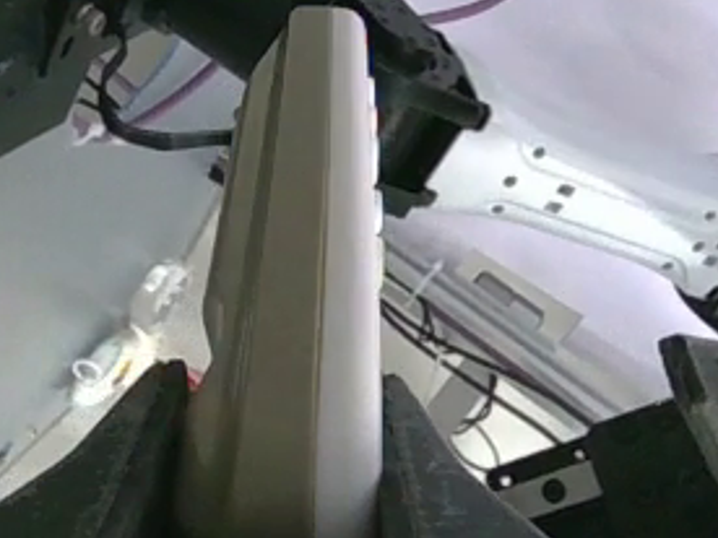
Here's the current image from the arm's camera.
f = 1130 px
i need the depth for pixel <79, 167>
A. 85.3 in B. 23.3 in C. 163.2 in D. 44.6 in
B

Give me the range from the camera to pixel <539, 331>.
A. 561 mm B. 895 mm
B

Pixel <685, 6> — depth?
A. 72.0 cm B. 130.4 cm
A

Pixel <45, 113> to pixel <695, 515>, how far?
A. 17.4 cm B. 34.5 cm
B

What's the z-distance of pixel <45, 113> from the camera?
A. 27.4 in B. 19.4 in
B

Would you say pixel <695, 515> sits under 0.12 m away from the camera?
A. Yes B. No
B

